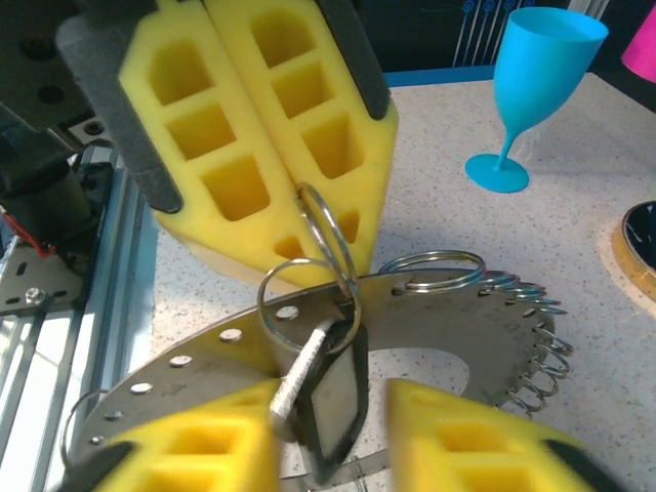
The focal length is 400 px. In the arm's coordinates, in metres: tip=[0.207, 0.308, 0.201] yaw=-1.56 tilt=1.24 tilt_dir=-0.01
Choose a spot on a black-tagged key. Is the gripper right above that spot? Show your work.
Black-tagged key: at (333, 395)
Spot straight below the gripper: (335, 399)
Offset right in the image ≈ -0.001 m
Offset up in the image ≈ -0.003 m
Image right, in the arm's axes = (cos(yaw), sin(yaw)) = (cos(-1.56), sin(-1.56)) = (0.011, -1.000)
Image up, in the arm's axes = (-sin(yaw), cos(yaw)) = (1.000, 0.011)
Move = offset right * image right + offset up * image up = -0.001 * (0.011, -1.000) + (-0.003) * (1.000, 0.011) = (-0.003, 0.001) m
Goal = tip + move = (0.207, 0.308) + (-0.003, 0.001) = (0.204, 0.309) m
Distance to move = sqrt((-0.003)^2 + 0.001^2) = 0.003 m
Lined up (within 0.02 m)? 0.003 < 0.02, so yes
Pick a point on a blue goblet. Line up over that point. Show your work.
Blue goblet: at (549, 45)
Spot straight below the gripper: (335, 399)
Offset right in the image ≈ 0.184 m
Offset up in the image ≈ 0.313 m
Image right, in the arm's axes = (cos(yaw), sin(yaw)) = (cos(-1.56), sin(-1.56)) = (0.011, -1.000)
Image up, in the arm's axes = (-sin(yaw), cos(yaw)) = (1.000, 0.011)
Move = offset right * image right + offset up * image up = 0.184 * (0.011, -1.000) + 0.313 * (1.000, 0.011) = (0.315, -0.181) m
Goal = tip + move = (0.207, 0.308) + (0.315, -0.181) = (0.522, 0.127) m
Distance to move = sqrt(0.315^2 + (-0.181)^2) = 0.363 m
Already lined up (within 0.02 m)? 0.363 >= 0.02, so no
